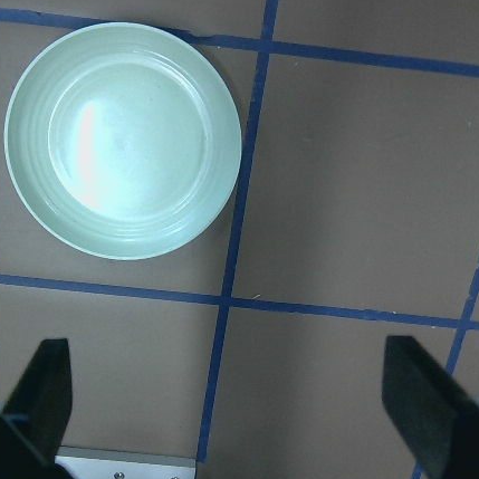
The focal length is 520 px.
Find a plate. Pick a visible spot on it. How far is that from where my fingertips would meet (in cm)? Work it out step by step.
Where the fingertips would meet: at (226, 348), depth ≈ 15.9 cm
Plate: at (124, 132), depth ≈ 44.9 cm
Ahead = object depth − fingertip depth = 44.9 − 15.9 = 29.0 cm
Right of the fingertips ≈ -6.6 cm
Down from the fingertips ≈ -11.5 cm
Straight-line distance = √(ahead² + right² + down²) = √(29.0² + (-6.6)² + (-11.5)²) = 31.9 cm
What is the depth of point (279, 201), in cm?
47.5
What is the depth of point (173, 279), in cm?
49.8
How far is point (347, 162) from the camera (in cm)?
46.3
